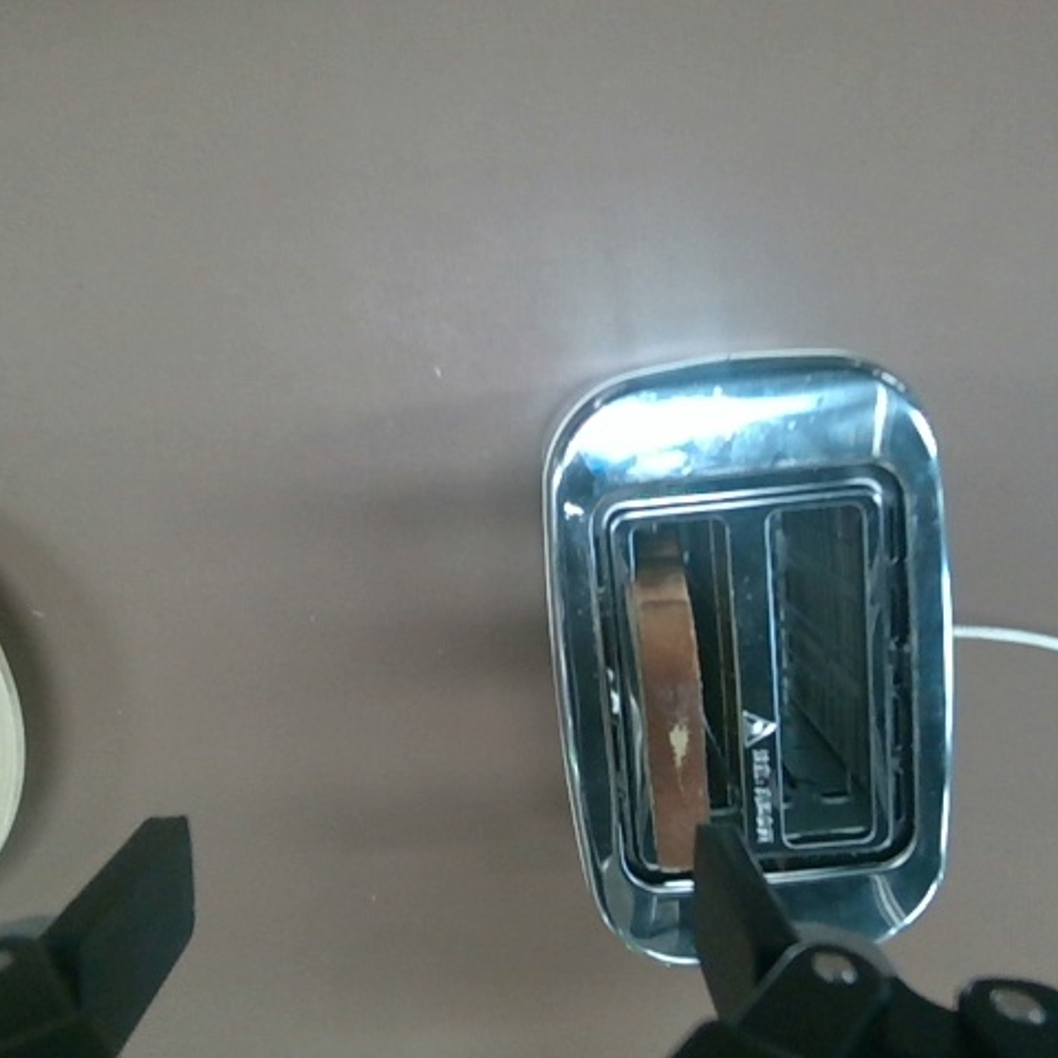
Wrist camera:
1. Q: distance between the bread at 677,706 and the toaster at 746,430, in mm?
106 mm
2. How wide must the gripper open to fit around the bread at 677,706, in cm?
2.2 cm
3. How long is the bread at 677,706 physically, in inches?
5.1 in
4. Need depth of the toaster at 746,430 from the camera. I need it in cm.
31.9 cm
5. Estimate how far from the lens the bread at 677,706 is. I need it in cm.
31.7 cm
